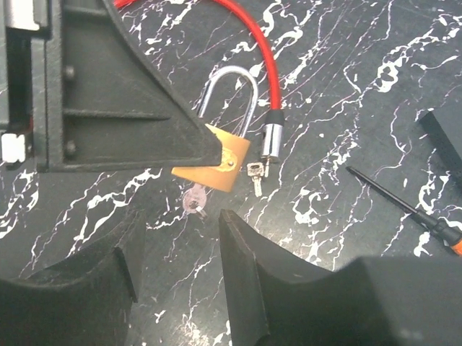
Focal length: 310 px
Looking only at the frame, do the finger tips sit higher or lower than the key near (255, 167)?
Lower.
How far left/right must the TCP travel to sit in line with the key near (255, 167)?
8.6 centimetres right.
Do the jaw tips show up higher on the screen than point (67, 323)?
Yes.
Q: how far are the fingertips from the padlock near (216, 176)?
Roughly 3.2 centimetres.
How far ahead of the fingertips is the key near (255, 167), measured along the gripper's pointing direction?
Roughly 16.7 centimetres.
